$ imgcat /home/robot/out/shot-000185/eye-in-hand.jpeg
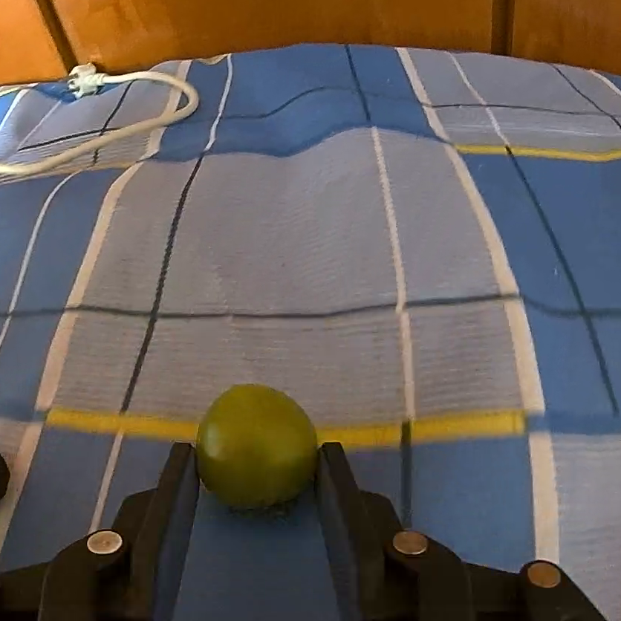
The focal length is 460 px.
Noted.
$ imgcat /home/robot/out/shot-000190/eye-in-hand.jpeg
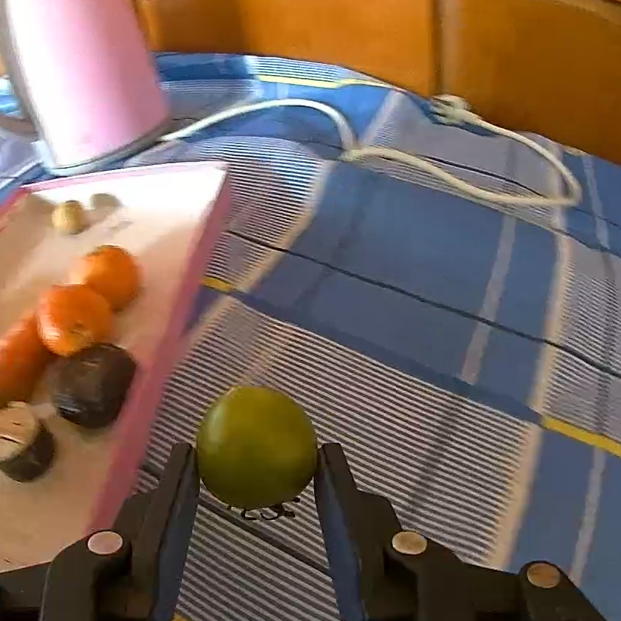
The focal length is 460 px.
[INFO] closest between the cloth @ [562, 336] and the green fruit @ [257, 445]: the green fruit
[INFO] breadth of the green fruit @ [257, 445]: 0.03 m
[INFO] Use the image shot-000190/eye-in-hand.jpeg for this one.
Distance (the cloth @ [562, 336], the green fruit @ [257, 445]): 0.19 m
